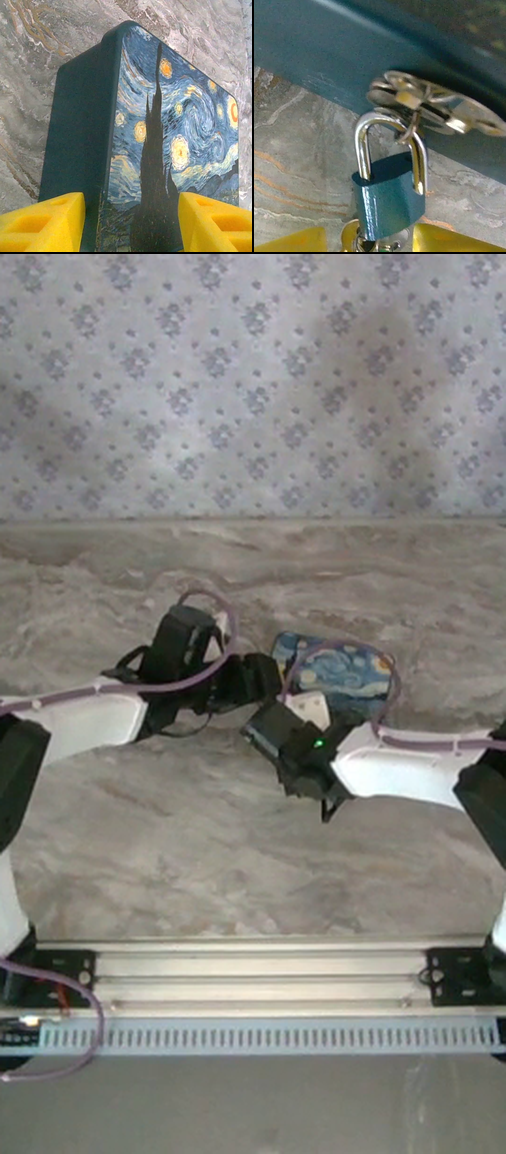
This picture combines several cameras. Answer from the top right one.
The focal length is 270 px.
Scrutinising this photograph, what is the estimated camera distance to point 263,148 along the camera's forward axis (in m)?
0.096

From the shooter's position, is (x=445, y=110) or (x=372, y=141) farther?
(x=372, y=141)

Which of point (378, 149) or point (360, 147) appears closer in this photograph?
point (360, 147)

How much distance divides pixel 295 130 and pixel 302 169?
0.015m

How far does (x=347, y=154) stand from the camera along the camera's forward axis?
10.2 cm

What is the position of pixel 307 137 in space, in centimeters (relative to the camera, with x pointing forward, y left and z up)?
(10.0, 2.8, -0.5)

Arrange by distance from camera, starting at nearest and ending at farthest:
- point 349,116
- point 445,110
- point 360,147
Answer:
point 445,110 → point 360,147 → point 349,116

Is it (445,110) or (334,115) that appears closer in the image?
(445,110)

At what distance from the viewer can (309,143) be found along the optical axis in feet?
0.327

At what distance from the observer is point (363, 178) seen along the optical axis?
3.43 inches

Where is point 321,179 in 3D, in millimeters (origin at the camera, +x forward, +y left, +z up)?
(99, 22, -20)

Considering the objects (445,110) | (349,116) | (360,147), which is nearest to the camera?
(445,110)

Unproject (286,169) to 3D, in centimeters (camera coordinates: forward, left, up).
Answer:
(9.7, 3.5, -1.6)

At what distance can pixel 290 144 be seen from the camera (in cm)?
9.8

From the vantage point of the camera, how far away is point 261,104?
0.098m

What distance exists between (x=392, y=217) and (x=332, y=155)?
3.3 centimetres

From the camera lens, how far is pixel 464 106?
2.22 inches

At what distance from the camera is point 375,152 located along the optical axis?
10.5cm

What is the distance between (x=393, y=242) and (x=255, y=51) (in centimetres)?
8.2

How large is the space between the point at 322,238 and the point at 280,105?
5.1 cm

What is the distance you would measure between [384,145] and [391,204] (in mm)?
27

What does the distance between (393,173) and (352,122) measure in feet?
0.092

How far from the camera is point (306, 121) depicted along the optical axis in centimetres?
10.0
